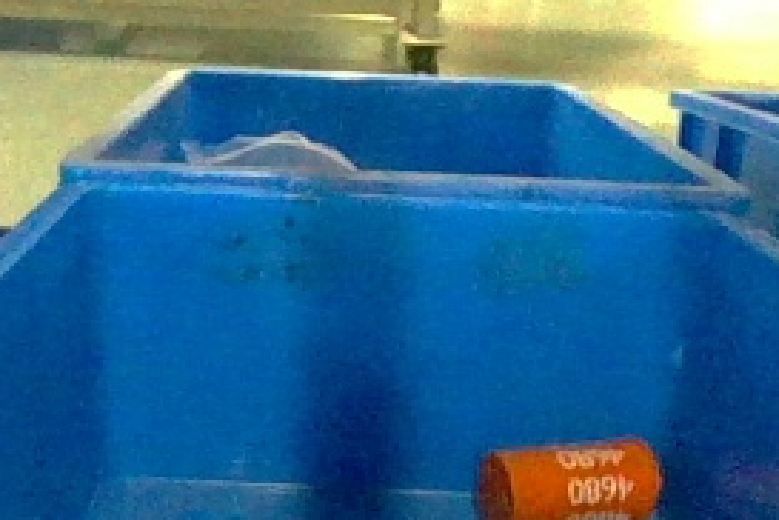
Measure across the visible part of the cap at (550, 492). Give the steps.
Physical size: about 8.9 cm
Endpoints: (477, 498), (662, 483)
Size in pixels = sqrt((662 - 477)^2 + (498 - 483)^2) = 186 px
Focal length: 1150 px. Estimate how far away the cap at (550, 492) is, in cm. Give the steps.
Distance = focal length * physical size / size in pixels = 1150 * 8.9 / 186 = 55.0 cm
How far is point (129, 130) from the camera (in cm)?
70.0
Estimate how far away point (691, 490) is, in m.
0.53
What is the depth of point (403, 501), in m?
0.58
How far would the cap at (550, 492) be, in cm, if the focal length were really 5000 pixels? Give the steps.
Distance = focal length * physical size / size in pixels = 5000 * 8.9 / 186 = 239.2 cm
